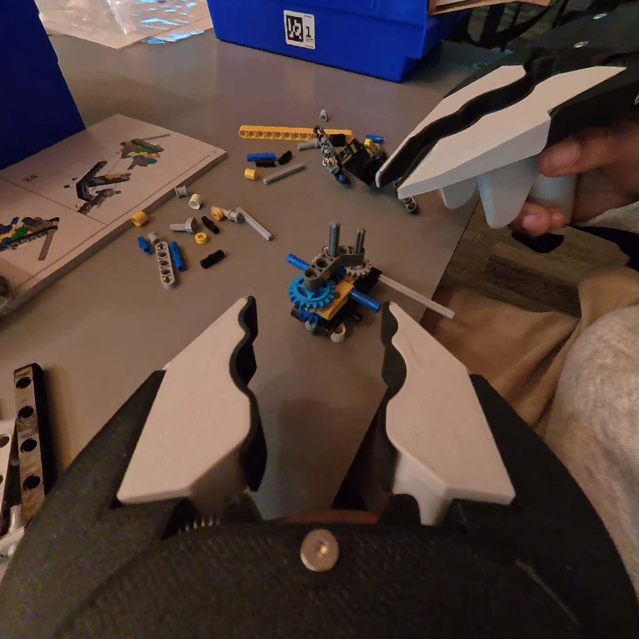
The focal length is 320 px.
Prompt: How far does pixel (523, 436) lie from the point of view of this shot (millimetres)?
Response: 71 mm

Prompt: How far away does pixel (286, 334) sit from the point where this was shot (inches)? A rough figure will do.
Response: 7 in

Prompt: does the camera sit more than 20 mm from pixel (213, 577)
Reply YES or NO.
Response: YES

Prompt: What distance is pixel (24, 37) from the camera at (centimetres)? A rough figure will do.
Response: 23 cm

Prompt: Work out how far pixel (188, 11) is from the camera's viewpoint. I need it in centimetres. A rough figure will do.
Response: 52 cm

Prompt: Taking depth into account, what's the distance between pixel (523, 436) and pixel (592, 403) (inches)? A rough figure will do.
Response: 3 in

